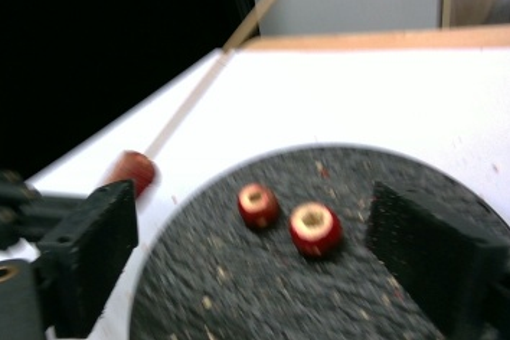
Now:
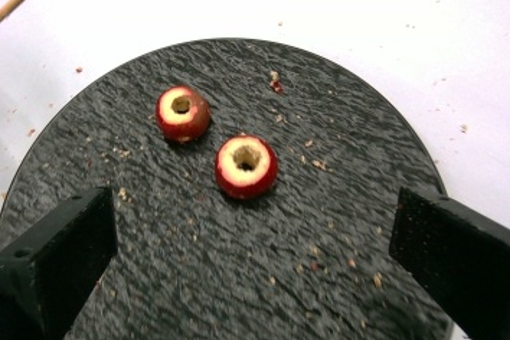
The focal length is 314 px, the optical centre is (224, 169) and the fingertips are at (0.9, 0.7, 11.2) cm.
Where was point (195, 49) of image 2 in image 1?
[259, 165]
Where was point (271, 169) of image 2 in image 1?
[334, 221]
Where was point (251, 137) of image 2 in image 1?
[312, 202]
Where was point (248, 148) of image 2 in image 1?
[311, 210]
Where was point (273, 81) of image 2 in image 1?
[320, 171]
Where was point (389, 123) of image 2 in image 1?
[423, 175]
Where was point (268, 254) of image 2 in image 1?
[352, 292]
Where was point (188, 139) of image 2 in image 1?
[263, 220]
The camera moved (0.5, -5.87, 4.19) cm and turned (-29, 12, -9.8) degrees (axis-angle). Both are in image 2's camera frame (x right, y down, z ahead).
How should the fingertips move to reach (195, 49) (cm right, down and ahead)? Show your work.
In image 1: (259, 165)
Lens distortion: small
Corrected for the turn = (259, 165) rotated by (29, -12, 9.8) degrees = (208, -9)
Parallax in y = -9 - 49 = -58 px
Pixels from centre = -9 - 169 = -178 px
Depth = (focal length * move down - pixels from centre * move ahead) / parallax = (314 * (-5.87) - (-178) * 4.19) / (-58) = (-1843.18 - (-745.82)) / (-58) = -1097.36 / (-58) = 18.9 cm
Right of the camera = (x - centre x) * depth / focal length = (195 - 224) * 18.9 / 314 = -1.7 cm
Down from the camera = (y - centre y) * depth / focal length = (49 - 169) * 18.9 / 314 = -7.2 cm
From the fingertips = (right, down, depth) - fingertips = (-1.7, -7.2, 18.9) - (0.9, 0.7, 11.2) = (-2.6, -7.9, 7.7) cm
Between the fingers? no
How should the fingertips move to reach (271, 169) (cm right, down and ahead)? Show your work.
In image 1: (334, 221)
Lens distortion: small
Corrected for the turn = (334, 221) rotated by (29, -12, 9.8) degrees = (269, 72)
Parallax in y = 72 - 169 = -97 px
Pixels from centre = 72 - 169 = -97 px
Depth = (focal length * move down - pixels from centre * move ahead) / parallax = (314 * (-5.87) - (-97) * 4.19) / (-97) = (-1843.18 - (-406.43)) / (-97) = -1436.75 / (-97) = 14.8 cm
Right of the camera = (x - centre x) * depth / focal length = (271 - 224) * 14.8 / 314 = 2.2 cm
Down from the camera = (y - centre y) * depth / focal length = (169 - 169) * 14.8 / 314 = 0.0 cm
From the fingertips = (right, down, depth) - fingertips = (2.2, 0.0, 14.8) - (0.9, 0.7, 11.2) = (1.3, -0.7, 3.6) cm
Between the fingers? no
